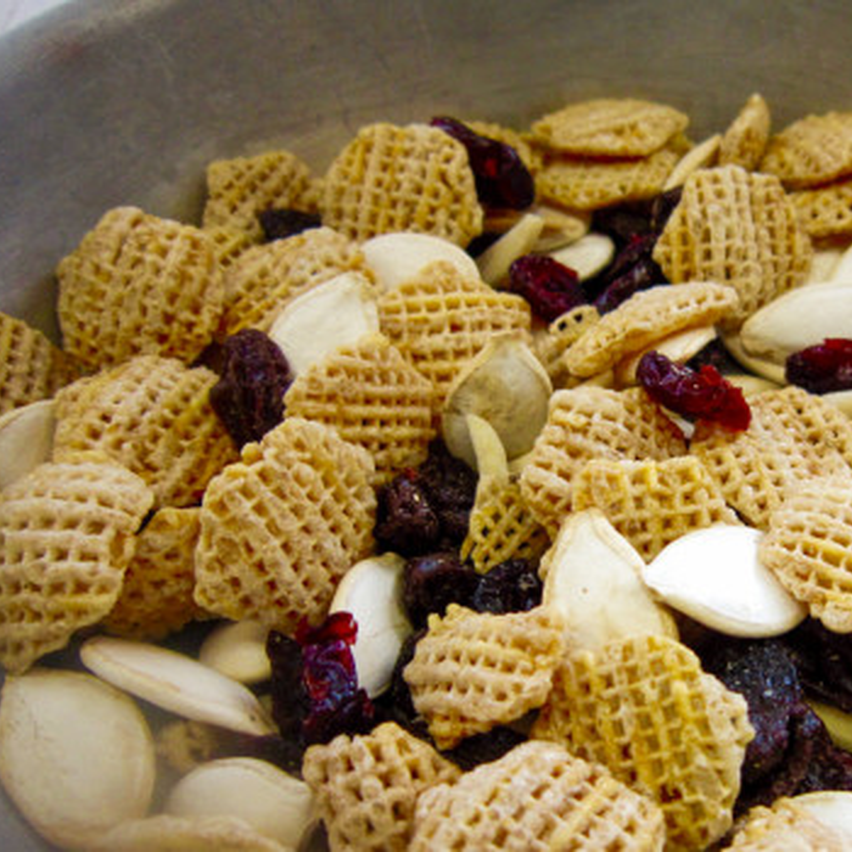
[request] How far does the dark dried cranberry near 760,697 lie from the point of view of this shot? In millimeters, please. Reply in plain English.
[reply] Along the camera's viewing axis, the dark dried cranberry near 760,697 is 140 mm out.
[request] What is the distance between the dark dried cranberry near 760,697 and the waffle-patterned cereal square near 139,290, measured point to point? In millimeters, please. Reply in plain English.
[reply] Measured point to point, the dark dried cranberry near 760,697 and the waffle-patterned cereal square near 139,290 are 80 mm apart.
[request] Would you mind estimating how wide the waffle-patterned cereal square near 139,290 is? In millimeters, please. Reply in plain English.
[reply] The real-world width of the waffle-patterned cereal square near 139,290 is close to 18 mm.
[request] I want to know how far the waffle-patterned cereal square near 139,290 is from the camera. In millimeters, please. Reply in plain English.
[reply] The photo places the waffle-patterned cereal square near 139,290 at a depth of 165 mm.
